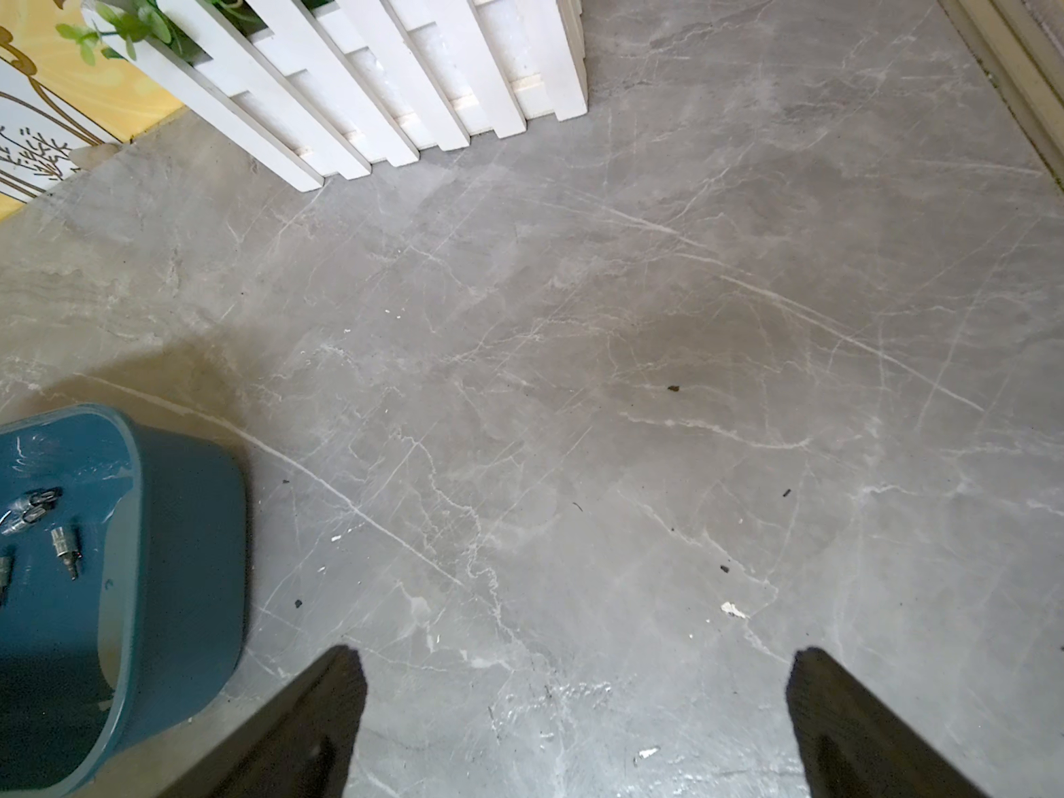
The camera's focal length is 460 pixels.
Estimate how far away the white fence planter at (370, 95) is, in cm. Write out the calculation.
Real size ≈ 21.6 cm
Opposite edges: (175, 95), (586, 95)
Size in pixels = 586 - 175 = 411 px
Distance = focal length · real size / size in pixels = 460 · 21.6 / 411 = 24.2 cm
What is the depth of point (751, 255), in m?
0.23
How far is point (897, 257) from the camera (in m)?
0.21
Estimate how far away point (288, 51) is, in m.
0.23
